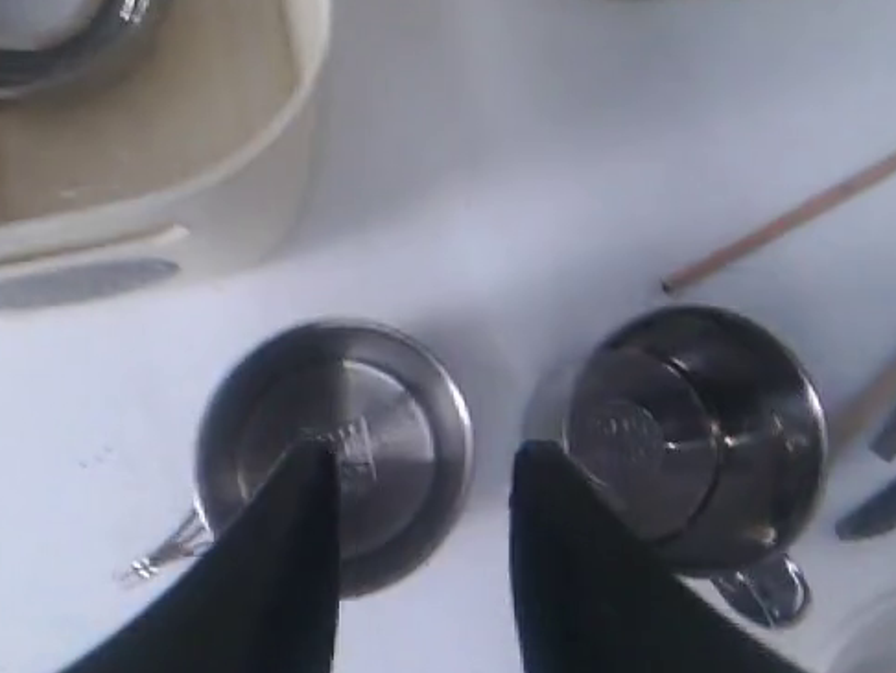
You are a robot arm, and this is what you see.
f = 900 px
Q1. Left or right: which way must the jaws travel to line up with the mug seen at (x=380, y=419)?
A1. Left.

Q2. how much further does the gripper need to advance to be level with the mug seen at (x=380, y=419)
Measure in cm. A rough figure will do.
A2. Approximately 21 cm.

